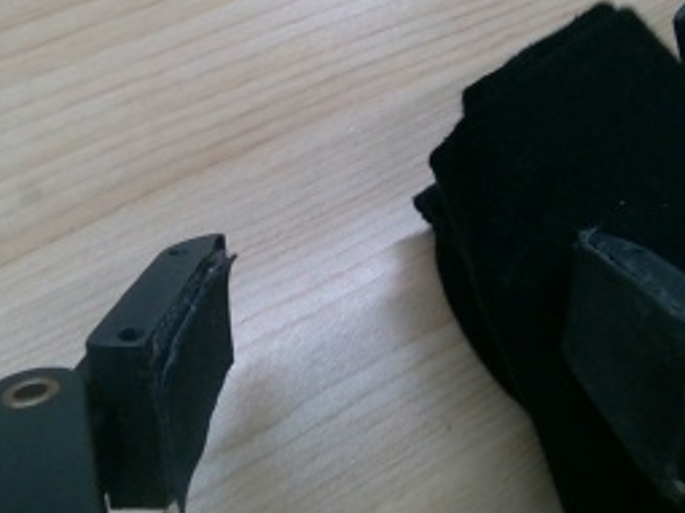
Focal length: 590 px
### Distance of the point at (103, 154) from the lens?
15.4 cm

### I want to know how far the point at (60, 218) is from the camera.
14.5 cm

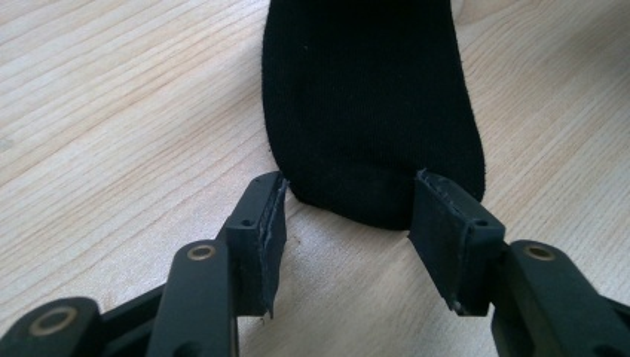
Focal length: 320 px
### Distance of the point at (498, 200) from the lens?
12.0 cm

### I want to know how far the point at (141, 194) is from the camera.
11.6 cm

